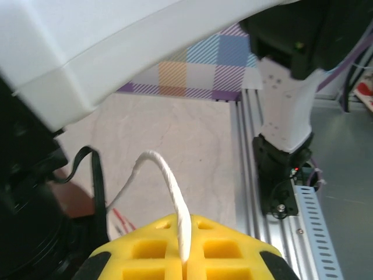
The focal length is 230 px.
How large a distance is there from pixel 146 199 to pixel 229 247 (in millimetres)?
403

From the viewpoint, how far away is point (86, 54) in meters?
0.082

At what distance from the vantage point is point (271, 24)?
191 millimetres

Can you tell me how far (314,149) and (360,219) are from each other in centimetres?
17.7

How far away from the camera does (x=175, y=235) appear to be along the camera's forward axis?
73mm

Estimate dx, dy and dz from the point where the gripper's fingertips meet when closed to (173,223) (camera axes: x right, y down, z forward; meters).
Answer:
(-0.004, -0.006, -0.011)

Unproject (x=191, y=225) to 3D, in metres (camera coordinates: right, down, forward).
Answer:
(0.003, 0.029, 0.079)

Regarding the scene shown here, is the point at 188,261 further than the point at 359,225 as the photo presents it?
No

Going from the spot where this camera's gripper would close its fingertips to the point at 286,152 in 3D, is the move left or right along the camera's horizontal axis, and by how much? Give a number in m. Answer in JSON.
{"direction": "right", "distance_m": 0.173}

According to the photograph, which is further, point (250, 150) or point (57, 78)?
point (250, 150)

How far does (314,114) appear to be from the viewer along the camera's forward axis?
2.106 ft

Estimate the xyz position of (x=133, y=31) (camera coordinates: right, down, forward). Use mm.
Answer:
(-20, -43, 90)

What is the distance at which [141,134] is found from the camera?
1.900 feet

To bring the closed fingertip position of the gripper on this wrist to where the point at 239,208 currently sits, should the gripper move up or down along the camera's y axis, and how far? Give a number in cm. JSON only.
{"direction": "down", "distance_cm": 9.9}

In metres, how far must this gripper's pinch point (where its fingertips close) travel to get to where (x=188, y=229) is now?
0.022

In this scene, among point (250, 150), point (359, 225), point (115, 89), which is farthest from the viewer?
point (250, 150)

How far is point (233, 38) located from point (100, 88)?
23.88 inches

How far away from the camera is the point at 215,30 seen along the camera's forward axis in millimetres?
119

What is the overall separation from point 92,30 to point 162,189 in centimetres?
41.8

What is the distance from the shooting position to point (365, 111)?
2.137ft

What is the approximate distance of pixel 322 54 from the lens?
0.177 m

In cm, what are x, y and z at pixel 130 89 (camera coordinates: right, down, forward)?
(-17.8, -17.2, 77.1)

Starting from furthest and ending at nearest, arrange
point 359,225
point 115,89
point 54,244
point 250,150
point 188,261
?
point 250,150 > point 359,225 > point 54,244 > point 115,89 > point 188,261

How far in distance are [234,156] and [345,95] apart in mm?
375

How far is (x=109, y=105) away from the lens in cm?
65.2

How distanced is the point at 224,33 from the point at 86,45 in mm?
604
